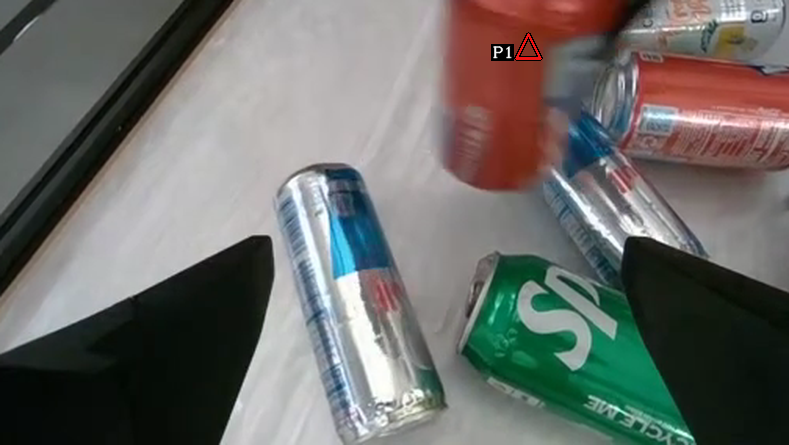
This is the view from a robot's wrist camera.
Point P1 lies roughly 98 mm from the fingertips.
